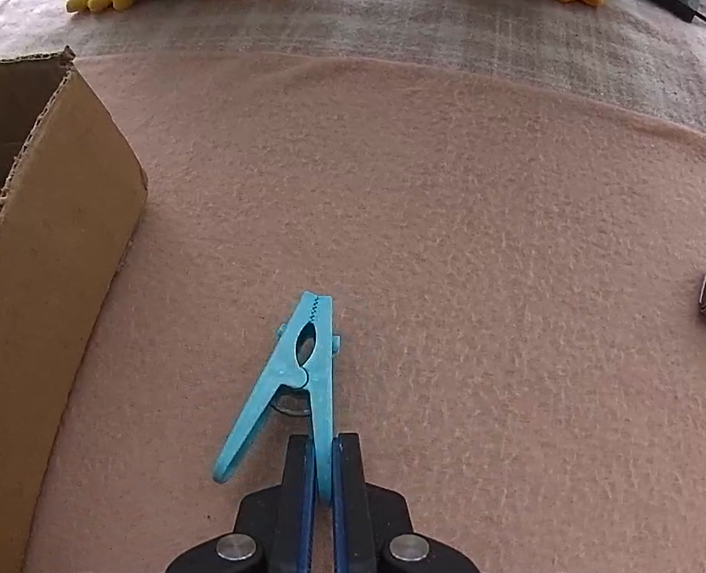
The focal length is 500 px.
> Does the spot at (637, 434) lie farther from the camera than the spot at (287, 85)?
Nope.
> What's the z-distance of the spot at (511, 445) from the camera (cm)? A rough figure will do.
Approx. 13 centimetres.
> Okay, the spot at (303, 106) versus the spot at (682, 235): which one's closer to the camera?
The spot at (682, 235).
